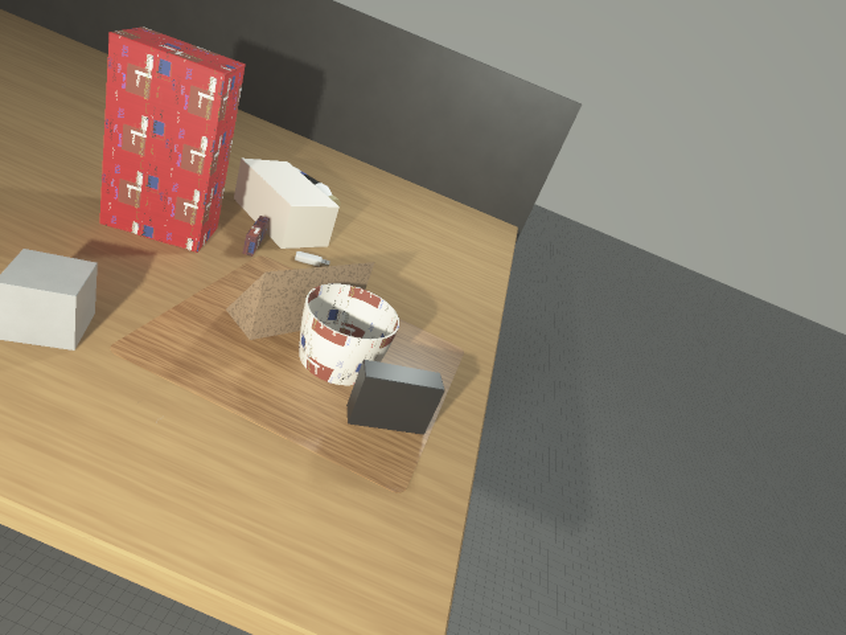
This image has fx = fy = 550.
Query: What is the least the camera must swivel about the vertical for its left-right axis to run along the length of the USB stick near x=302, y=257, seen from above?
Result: 6°
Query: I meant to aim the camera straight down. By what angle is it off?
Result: 61°
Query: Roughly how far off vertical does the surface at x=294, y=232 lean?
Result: 0°
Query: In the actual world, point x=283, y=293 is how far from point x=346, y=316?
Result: 86 mm
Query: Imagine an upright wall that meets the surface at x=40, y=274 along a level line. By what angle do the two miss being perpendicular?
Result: 0°
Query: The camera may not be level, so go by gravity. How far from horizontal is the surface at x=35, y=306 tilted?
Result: 90°
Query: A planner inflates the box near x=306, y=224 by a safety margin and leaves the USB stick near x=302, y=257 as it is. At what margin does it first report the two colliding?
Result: 20 mm
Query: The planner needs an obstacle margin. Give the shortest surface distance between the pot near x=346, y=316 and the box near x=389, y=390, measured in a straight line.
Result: 23 mm
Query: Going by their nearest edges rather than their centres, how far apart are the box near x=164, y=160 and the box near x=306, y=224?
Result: 67 mm
